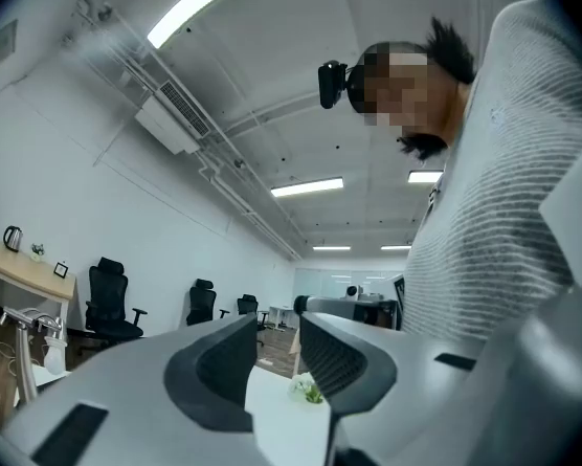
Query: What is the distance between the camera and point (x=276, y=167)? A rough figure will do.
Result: 306 centimeters
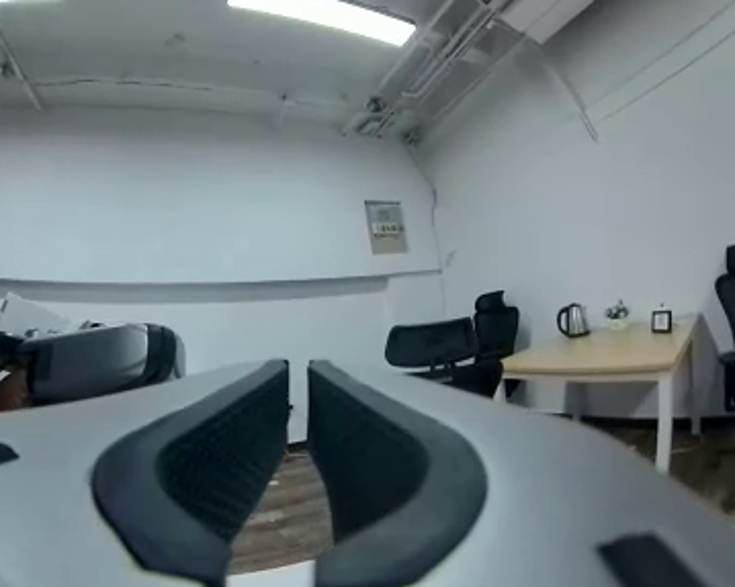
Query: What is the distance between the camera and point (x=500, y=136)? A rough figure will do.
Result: 258 centimeters
